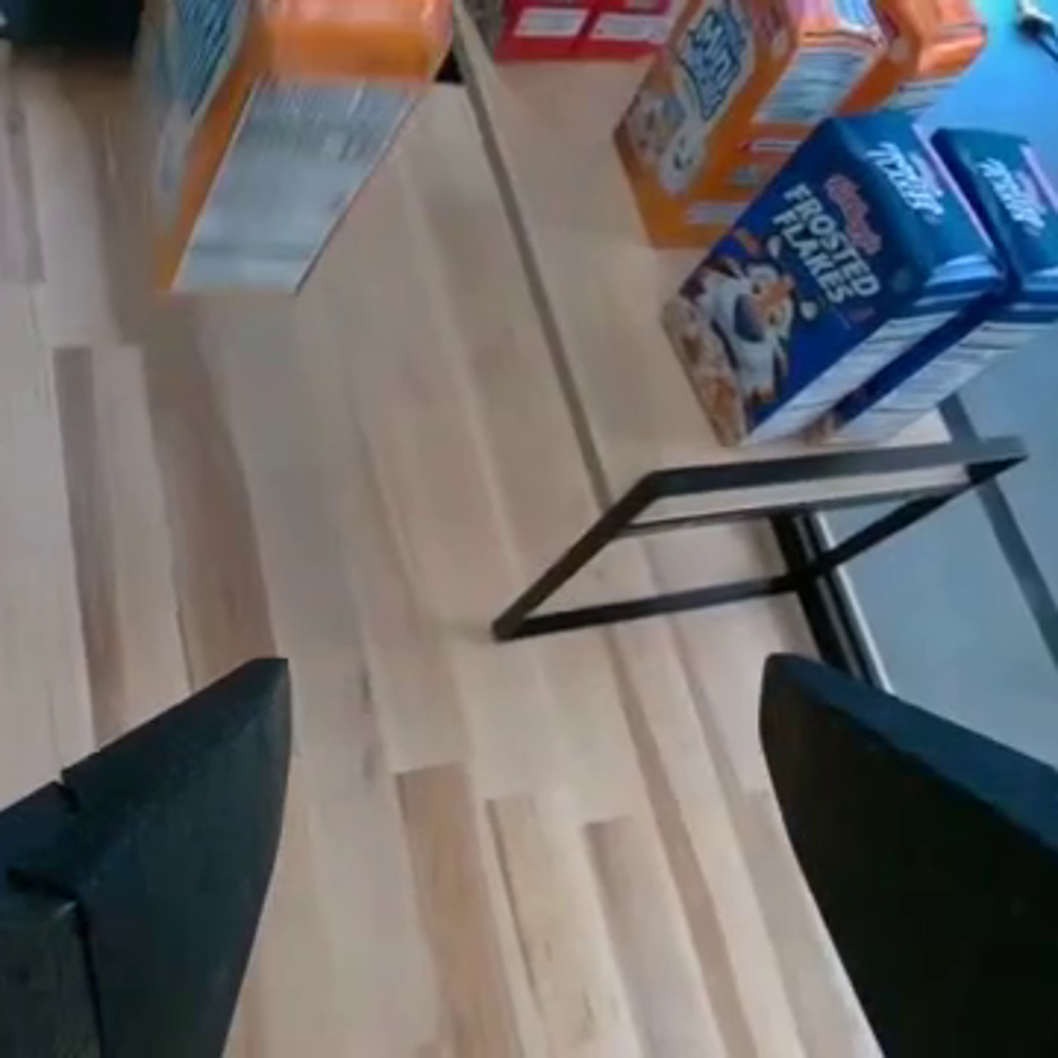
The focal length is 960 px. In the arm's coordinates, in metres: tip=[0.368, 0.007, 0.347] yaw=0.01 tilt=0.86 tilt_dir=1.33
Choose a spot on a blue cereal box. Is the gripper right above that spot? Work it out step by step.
Blue cereal box: pixel (850, 263)
Where the gripper would land: (247, 919)
Error right in the image ~ 0.170 m
Error up in the image ~ 0.202 m
Image right, in the arm's axes = (cos(yaw), sin(yaw)) = (cos(0.01), sin(0.01)) = (1.000, 0.010)
Image up, in the arm's axes = (-sin(yaw), cos(yaw)) = (-0.010, 1.000)
Move = error right * image right + error up * image up = 0.170 * (1.000, 0.010) + 0.202 * (-0.010, 1.000) = (0.168, 0.204) m
New position = tip + move = (0.368, 0.007) + (0.168, 0.204) = (0.536, 0.211) m
Distance to move = sqrt(0.168**2 + 0.204**2) = 0.264 m
Lined up (within 0.02 m)? 0.264 >= 0.02, so no
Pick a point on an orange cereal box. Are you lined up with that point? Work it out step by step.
Orange cereal box: pixel (759, 69)
Where the gripper would land: (247, 919)
Error right in the image ~ 0.147 m
Error up in the image ~ 0.294 m
Image right, in the arm's axes = (cos(yaw), sin(yaw)) = (cos(0.01), sin(0.01)) = (1.000, 0.010)
Image up, in the arm's axes = (-sin(yaw), cos(yaw)) = (-0.010, 1.000)
Move = error right * image right + error up * image up = 0.147 * (1.000, 0.010) + 0.294 * (-0.010, 1.000) = (0.144, 0.295) m
New position = tip + move = (0.368, 0.007) + (0.144, 0.295) = (0.512, 0.302) m
Distance to move = sqrt(0.144**2 + 0.295**2) = 0.328 m
Lined up (within 0.02 m)? 0.328 >= 0.02, so no
